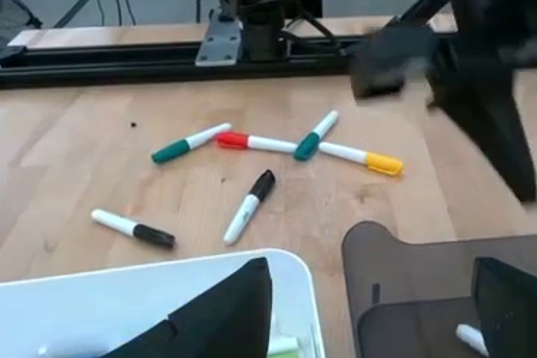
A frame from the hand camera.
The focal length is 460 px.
What's the horizontal offset of the green marker @ [309, 145] from the tool tip in this view, in inches?
Left: 1.1 inches
how far in front of the tool tip is the green marker @ [309, 145], along the approach
Measure in inches.
13.5 inches
